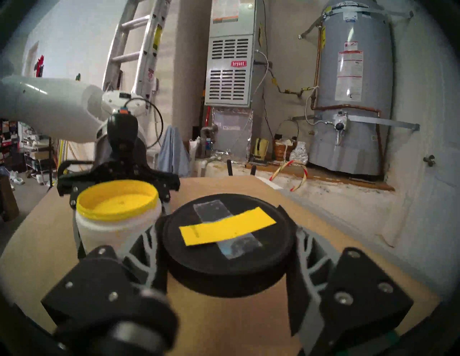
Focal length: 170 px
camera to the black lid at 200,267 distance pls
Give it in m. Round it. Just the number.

0.07

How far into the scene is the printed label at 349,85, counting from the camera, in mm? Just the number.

1119

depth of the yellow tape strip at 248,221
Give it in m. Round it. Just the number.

0.10

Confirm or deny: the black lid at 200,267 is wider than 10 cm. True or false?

false

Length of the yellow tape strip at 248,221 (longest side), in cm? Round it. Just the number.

5

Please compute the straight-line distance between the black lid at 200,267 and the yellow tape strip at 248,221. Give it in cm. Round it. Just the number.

4

